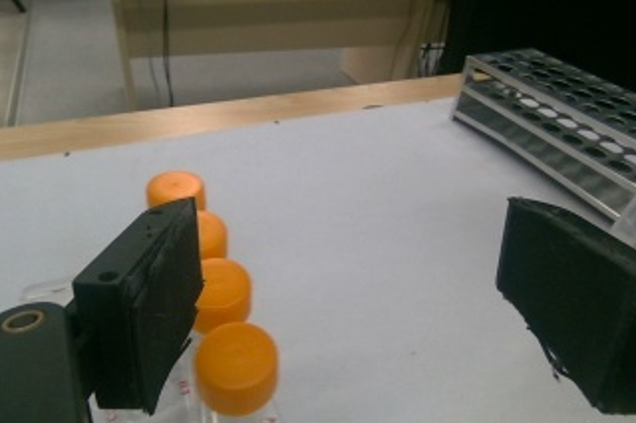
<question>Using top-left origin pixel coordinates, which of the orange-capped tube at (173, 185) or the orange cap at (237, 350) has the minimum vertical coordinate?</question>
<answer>The orange-capped tube</answer>
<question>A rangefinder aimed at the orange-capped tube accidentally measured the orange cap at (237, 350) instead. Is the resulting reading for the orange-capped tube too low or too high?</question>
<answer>Too low</answer>
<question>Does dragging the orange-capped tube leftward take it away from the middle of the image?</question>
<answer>Yes</answer>
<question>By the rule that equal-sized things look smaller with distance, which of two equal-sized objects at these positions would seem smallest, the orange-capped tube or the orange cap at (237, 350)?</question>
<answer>The orange-capped tube</answer>
